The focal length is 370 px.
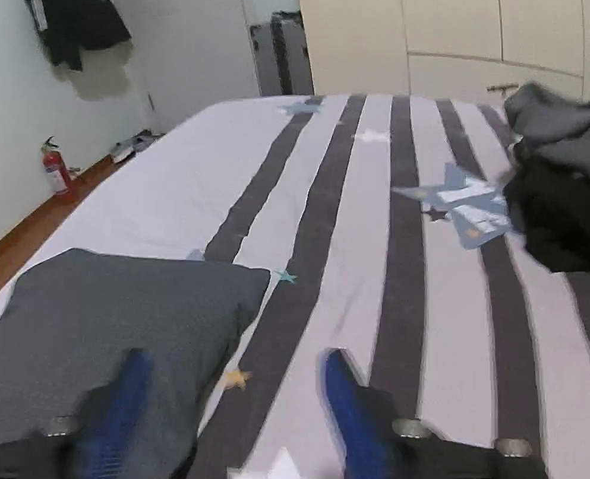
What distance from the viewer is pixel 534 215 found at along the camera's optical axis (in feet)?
1.123

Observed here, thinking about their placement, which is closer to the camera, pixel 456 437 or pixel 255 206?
pixel 456 437

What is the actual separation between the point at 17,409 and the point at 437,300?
0.362 m

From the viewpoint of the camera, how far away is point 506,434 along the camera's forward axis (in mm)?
190

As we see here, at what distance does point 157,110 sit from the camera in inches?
84.33

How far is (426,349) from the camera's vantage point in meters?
0.258

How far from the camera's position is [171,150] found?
2.183ft

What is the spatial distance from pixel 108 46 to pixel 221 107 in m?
1.393

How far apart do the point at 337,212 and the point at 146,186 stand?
0.317m

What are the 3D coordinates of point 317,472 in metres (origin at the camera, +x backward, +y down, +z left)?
(-0.189, 0.138, -0.019)

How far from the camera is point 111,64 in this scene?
1.820 m

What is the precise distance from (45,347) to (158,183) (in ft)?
1.143

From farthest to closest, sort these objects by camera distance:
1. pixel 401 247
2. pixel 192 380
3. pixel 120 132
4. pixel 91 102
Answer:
1. pixel 120 132
2. pixel 91 102
3. pixel 401 247
4. pixel 192 380

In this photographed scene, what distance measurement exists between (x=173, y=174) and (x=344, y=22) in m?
1.026

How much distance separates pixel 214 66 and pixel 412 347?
2020 mm

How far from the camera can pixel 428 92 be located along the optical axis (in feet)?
4.177

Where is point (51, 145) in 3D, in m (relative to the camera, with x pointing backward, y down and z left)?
(-1.457, -0.485, 1.157)

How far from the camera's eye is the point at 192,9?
170.9 cm

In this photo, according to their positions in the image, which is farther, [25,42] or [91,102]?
[91,102]

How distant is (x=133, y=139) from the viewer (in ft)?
6.664

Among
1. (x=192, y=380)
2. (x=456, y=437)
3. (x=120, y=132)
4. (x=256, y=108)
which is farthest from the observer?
(x=120, y=132)

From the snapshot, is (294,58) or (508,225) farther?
(294,58)

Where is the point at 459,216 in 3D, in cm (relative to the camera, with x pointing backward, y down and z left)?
(-39.3, -2.8, -19.1)
